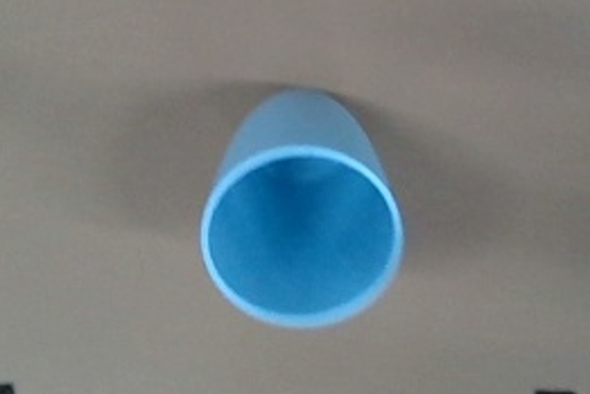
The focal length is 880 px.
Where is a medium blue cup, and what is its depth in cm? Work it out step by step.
Location: (301, 234)
Edge pixels: (247, 121), (345, 317)
Apparent span = √((345 - 247)² + (317 - 121)²) = 219 px
Real span ≈ 9.2 cm
Distance = focal length × real span / apparent span = 880 × 9.2 / 219 = 37.0 cm
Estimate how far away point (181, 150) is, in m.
0.441
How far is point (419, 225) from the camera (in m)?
0.458
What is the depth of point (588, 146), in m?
0.443
